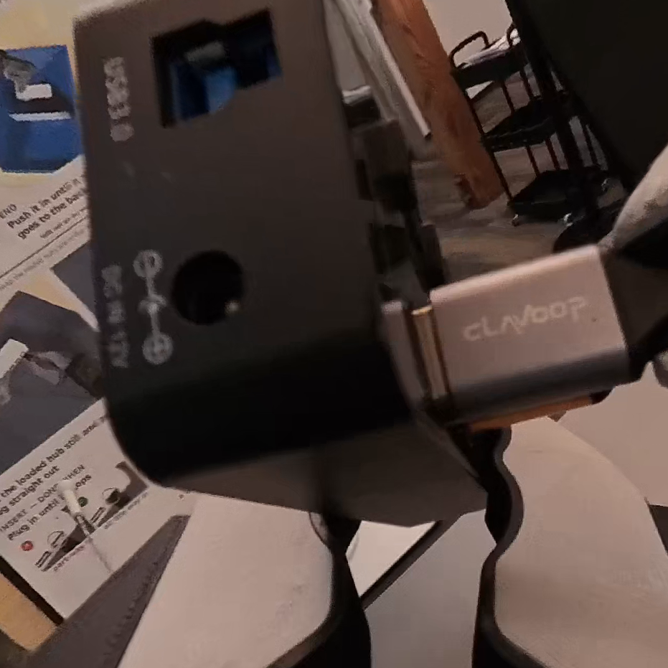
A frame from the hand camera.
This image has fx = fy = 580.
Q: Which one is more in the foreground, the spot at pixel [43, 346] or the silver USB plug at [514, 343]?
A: silver USB plug at [514, 343]
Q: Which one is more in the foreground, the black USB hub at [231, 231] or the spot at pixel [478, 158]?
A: black USB hub at [231, 231]
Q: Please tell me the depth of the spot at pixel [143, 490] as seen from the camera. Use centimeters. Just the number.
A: 39.9
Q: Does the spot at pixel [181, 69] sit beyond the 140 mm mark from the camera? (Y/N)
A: N
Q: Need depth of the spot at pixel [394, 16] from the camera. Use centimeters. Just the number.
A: 288.2
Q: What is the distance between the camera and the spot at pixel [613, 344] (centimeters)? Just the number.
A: 6.0
